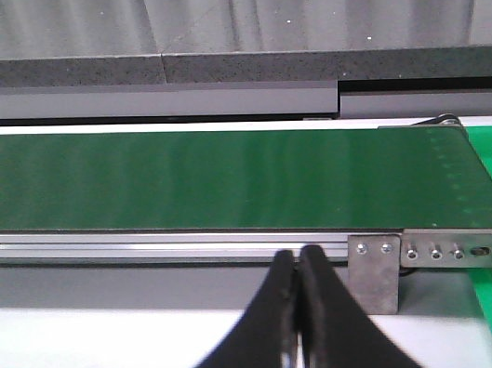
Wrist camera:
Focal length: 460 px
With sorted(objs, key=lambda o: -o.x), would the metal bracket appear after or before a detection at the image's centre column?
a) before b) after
a

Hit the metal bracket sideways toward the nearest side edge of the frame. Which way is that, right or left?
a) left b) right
b

